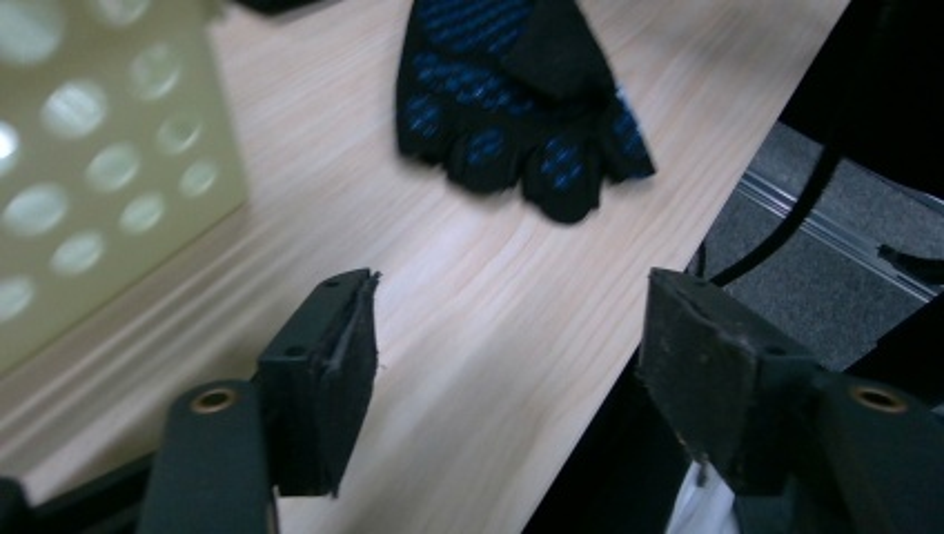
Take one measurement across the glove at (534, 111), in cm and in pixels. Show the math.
Actual span: about 8.3 cm
Edges: (397, 111), (631, 111)
Span in the image = 631 - 397 = 234 px
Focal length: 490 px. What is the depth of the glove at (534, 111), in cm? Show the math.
Distance from the camera = focal length * actual span / span in the image = 490 * 8.3 / 234 = 17.4 cm
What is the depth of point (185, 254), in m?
0.131
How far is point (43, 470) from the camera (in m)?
0.101
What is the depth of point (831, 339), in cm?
97.7
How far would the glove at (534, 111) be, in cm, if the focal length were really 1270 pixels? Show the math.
Distance from the camera = focal length * actual span / span in the image = 1270 * 8.3 / 234 = 45.0 cm
